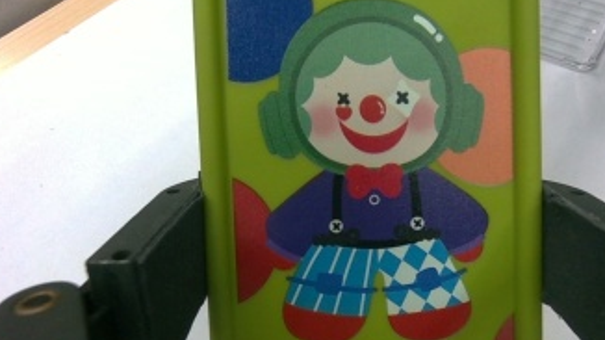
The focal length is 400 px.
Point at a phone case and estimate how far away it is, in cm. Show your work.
Pixel: (366, 47)
Edge pixels: (202, 174), (538, 169)
Size in the image = √((538 − 202)² + (174 − 169)²) = 336 px
Actual size ≈ 6.8 cm
Distance from the camera = focal length × actual size ÷ size in the image = 400 × 6.8 ÷ 336 = 8.1 cm
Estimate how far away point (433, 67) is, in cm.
8.1
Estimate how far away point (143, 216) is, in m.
0.075
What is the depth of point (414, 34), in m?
0.080
